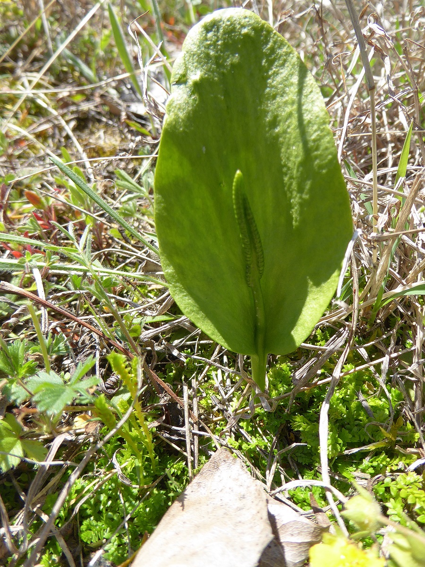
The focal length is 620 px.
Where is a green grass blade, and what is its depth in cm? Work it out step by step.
Position in the image: (101, 201)
Opposite edges: (50, 156), (156, 253)
Size in pixels = sqrt((156 - 50)**2 + (253 - 156)**2) = 144 px
True size ~ 3.2 cm
Distance from the camera = focal length * true size / size in pixels = 620 * 3.2 / 144 = 13.8 cm
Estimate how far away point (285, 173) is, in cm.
11.6
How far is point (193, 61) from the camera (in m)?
0.115
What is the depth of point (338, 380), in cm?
12.8
